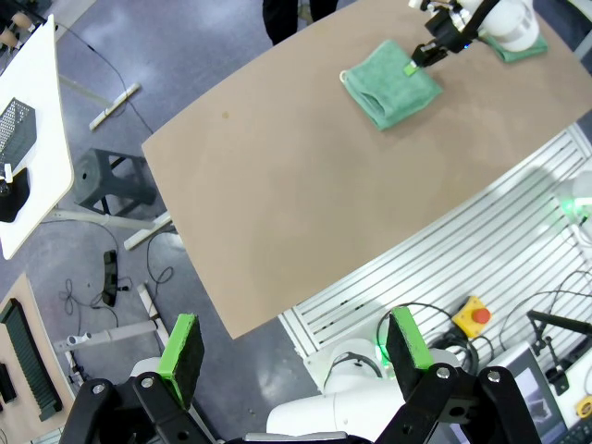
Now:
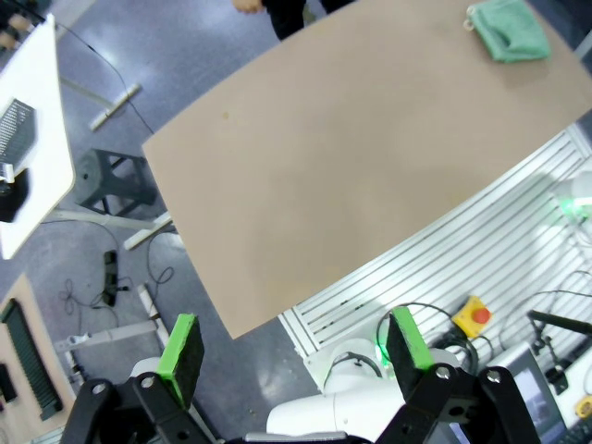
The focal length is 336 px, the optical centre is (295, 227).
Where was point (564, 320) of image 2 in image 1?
[564, 320]
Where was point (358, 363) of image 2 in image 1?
[358, 363]
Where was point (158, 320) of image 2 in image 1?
[158, 320]
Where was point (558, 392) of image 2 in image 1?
[558, 393]
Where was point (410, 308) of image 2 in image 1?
[410, 308]
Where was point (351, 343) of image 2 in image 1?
[351, 343]
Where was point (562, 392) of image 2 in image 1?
[563, 393]
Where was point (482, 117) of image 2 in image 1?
[482, 117]
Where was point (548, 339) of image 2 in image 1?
[549, 339]
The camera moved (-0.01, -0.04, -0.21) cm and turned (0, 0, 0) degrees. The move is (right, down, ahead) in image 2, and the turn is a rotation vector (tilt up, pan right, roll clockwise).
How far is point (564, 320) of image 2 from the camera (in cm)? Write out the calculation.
Same point in image 1: (564, 320)
Lens distortion: too large to triangulate
Depth ~ 50.2 cm
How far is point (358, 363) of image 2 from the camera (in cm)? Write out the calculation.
Same point in image 1: (358, 363)
Lens distortion: too large to triangulate
Depth ~ 65.8 cm
